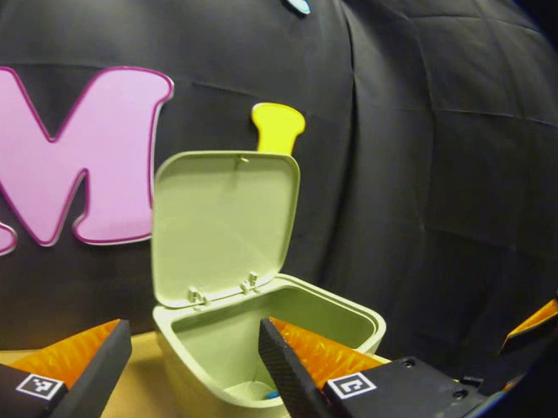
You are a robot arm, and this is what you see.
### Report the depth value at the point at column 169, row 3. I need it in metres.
0.306

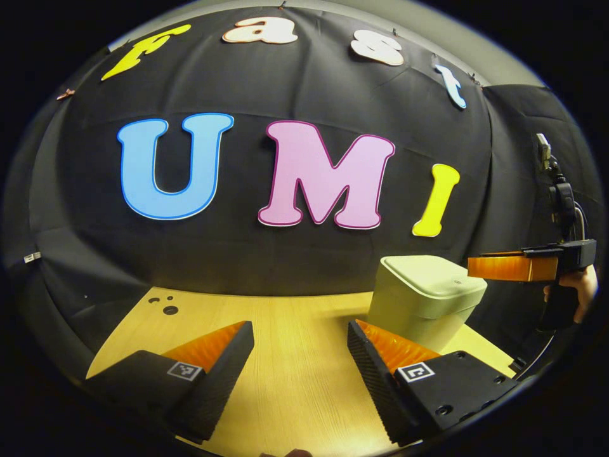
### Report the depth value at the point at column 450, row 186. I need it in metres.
0.582

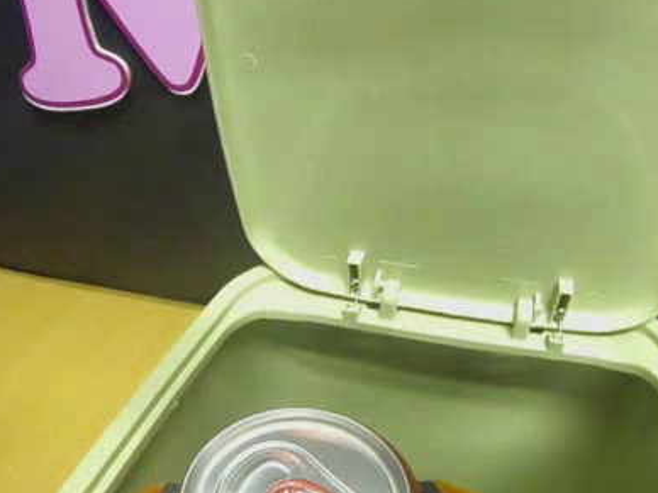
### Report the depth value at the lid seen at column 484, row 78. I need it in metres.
0.157

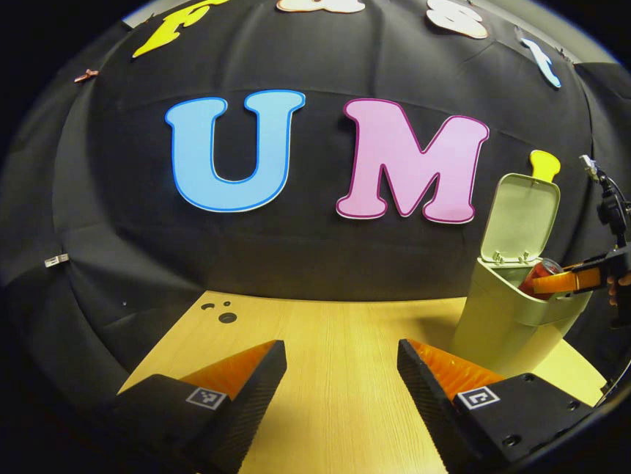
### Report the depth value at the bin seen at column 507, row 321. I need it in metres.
0.236

